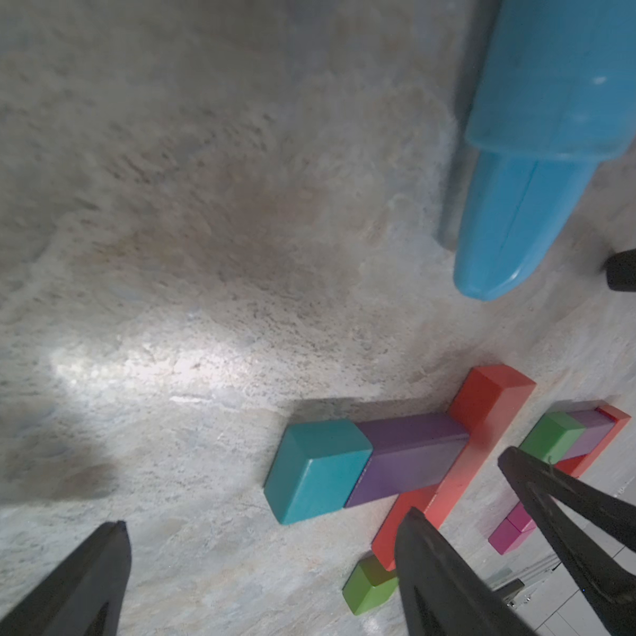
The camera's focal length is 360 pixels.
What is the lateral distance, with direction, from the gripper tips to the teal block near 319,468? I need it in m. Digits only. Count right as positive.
+0.017
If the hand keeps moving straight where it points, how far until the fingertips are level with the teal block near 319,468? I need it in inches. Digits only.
0.8
